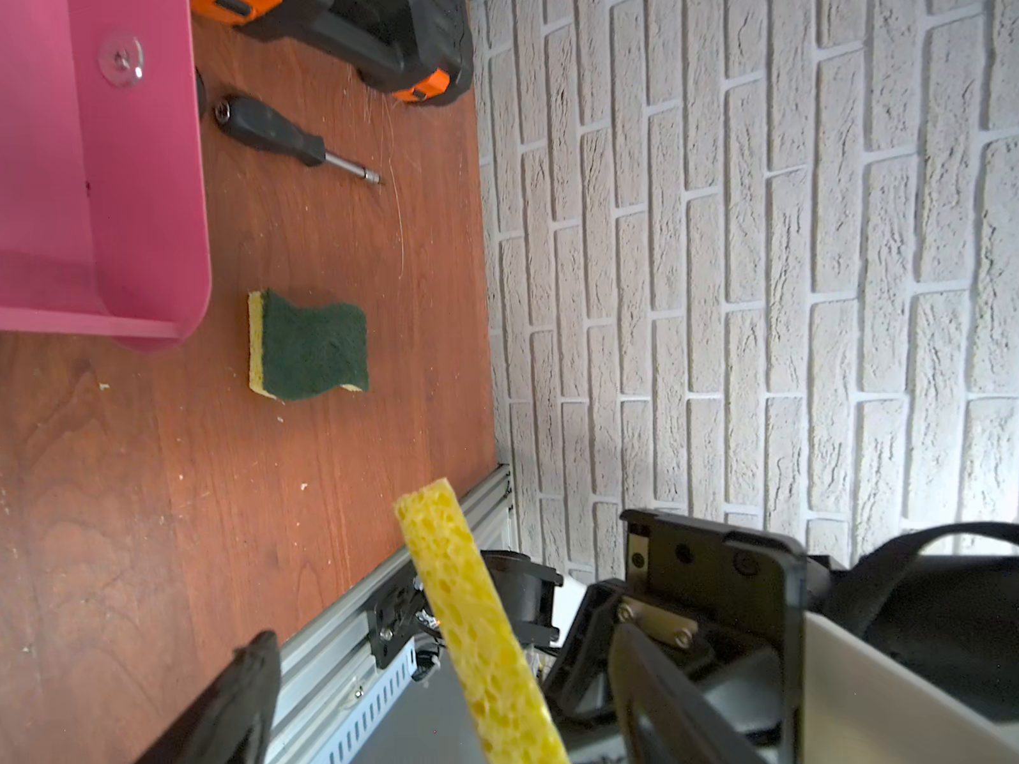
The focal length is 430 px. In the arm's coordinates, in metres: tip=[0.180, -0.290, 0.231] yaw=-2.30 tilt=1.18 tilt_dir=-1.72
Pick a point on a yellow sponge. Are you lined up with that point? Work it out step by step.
Yellow sponge: pixel (517, 730)
Spot straight below the gripper: (10, 531)
Error right in the image: about 0.009 m
Error up in the image: about -0.020 m
Image right, in the arm's axes = (cos(yaw), sin(yaw)) = (cos(-2.30), sin(-2.30)) = (-0.666, -0.746)
Image up, in the arm's axes = (-sin(yaw), cos(yaw)) = (0.746, -0.666)
Move = error right * image right + error up * image up = 0.009 * (-0.666, -0.746) + (-0.020) * (0.746, -0.666) = (-0.021, 0.007) m
New position = tip + move = (0.180, -0.290) + (-0.021, 0.007) = (0.159, -0.283) m
Distance to move = sqrt((-0.021)^2 + 0.007^2) = 0.022 m
Lined up (within 0.02 m)? 0.022 >= 0.02, so no
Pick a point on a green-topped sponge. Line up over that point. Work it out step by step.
Green-topped sponge: pixel (308, 344)
Spot straight below the gripper: (10, 531)
Error right in the image: about 0.151 m
Error up in the image: about 0.100 m
Image right, in the arm's axes = (cos(yaw), sin(yaw)) = (cos(-2.30), sin(-2.30)) = (-0.666, -0.746)
Image up, in the arm's axes = (-sin(yaw), cos(yaw)) = (0.746, -0.666)
Move = error right * image right + error up * image up = 0.151 * (-0.666, -0.746) + 0.100 * (0.746, -0.666) = (-0.026, -0.179) m
New position = tip + move = (0.180, -0.290) + (-0.026, -0.179) = (0.154, -0.469) m
Distance to move = sqrt((-0.026)^2 + (-0.179)^2) = 0.181 m
Lined up already (within 0.02 m)? 0.181 >= 0.02, so no
